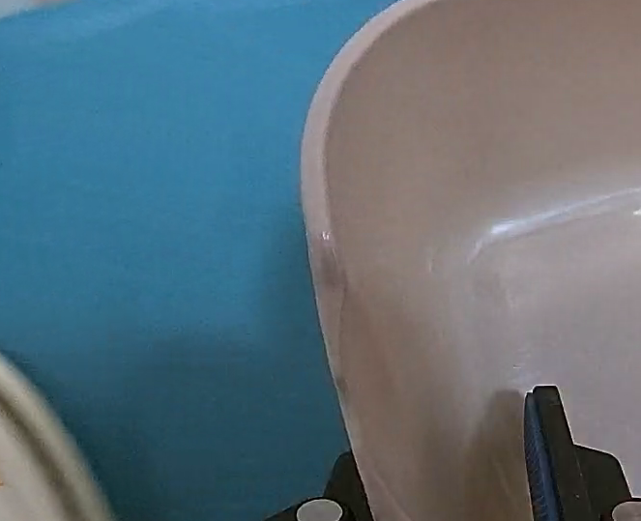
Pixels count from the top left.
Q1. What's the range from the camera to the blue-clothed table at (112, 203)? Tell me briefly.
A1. Estimated at 0.277 meters.

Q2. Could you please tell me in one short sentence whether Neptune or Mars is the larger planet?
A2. Neptune is larger than Mars.

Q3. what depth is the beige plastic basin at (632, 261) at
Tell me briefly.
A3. About 0.156 meters.

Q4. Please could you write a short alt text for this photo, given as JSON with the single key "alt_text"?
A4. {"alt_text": "A robot gripper at the edge of a beige basin on a blue surface, with part of a cream rounded object at the lower left."}

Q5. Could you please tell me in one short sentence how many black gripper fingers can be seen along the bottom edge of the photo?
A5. Two black gripper fingers can be seen.

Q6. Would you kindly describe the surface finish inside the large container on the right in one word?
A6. Glossy

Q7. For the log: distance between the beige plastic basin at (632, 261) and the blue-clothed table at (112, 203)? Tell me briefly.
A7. Looks like 0.229 meters.

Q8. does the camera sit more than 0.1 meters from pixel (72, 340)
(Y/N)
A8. Y

